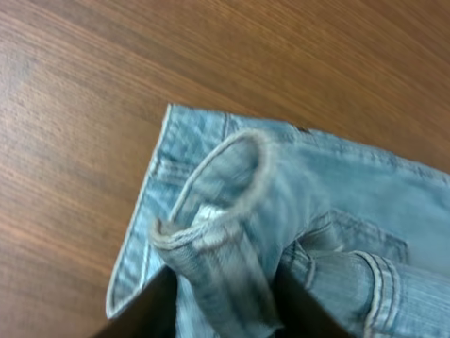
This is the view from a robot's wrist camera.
Straight-line range from the fingertips to the denim located at (398, 241): 7.8 in.
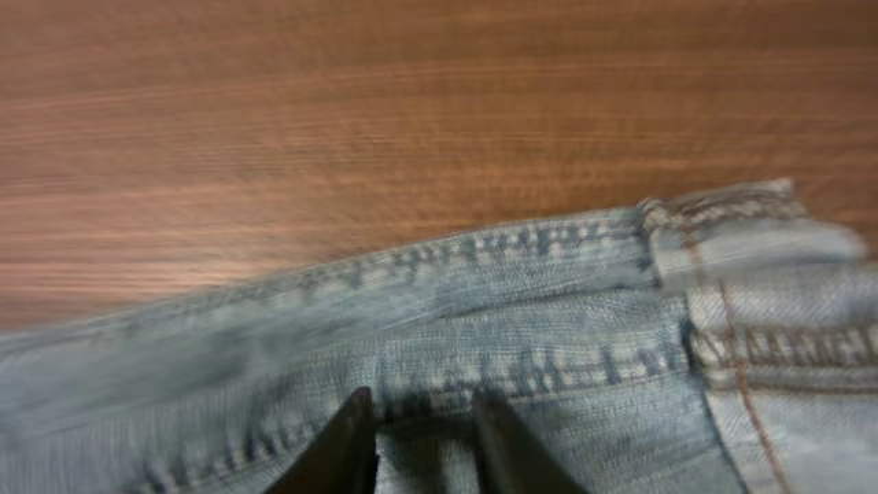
Straight-line range from the fingertips to the denim located at (169, 397): 3.3 in.
